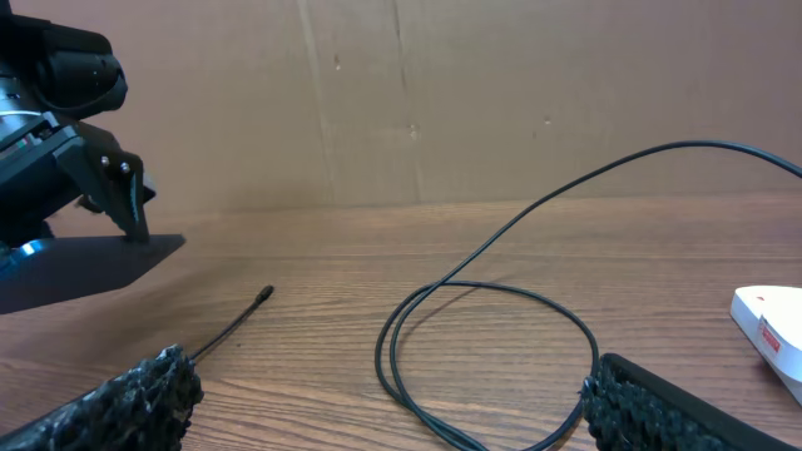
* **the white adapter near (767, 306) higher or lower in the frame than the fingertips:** higher
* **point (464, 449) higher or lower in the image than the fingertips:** lower
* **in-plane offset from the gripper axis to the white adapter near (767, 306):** 0.280 m to the right / 0.113 m down
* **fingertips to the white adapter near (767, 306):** 0.354 m
